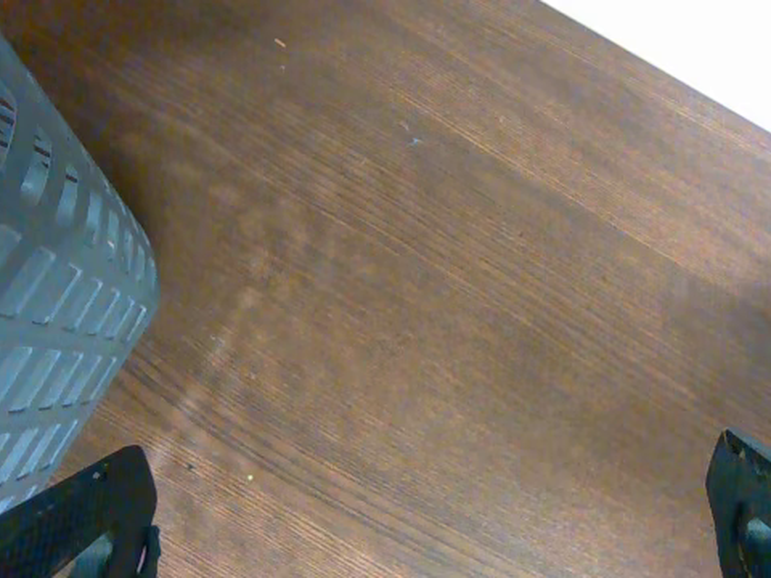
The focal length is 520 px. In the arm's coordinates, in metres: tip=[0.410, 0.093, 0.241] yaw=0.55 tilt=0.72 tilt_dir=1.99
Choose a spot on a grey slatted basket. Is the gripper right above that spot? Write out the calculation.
Grey slatted basket: pixel (29, 270)
Where the gripper would land: (371, 438)
Offset right in the picture ≈ -0.126 m
Offset up in the picture ≈ 0.060 m
Picture right, in the arm's axes = (cos(yaw), sin(yaw)) = (cos(0.55), sin(0.55)) = (0.853, 0.523)
Picture up, in the arm's axes = (-sin(yaw), cos(yaw)) = (-0.523, 0.853)
Move = offset right · picture right + offset up · picture up = -0.126 · (0.853, 0.523) + 0.060 · (-0.523, 0.853) = (-0.139, -0.015) m
New position = tip + move = (0.410, 0.093) + (-0.139, -0.015) = (0.271, 0.078) m
Distance to move = √((-0.139)² + (-0.015)²) = 0.140 m
Lined up (within 0.02 m)? 0.140 ≥ 0.02, so no
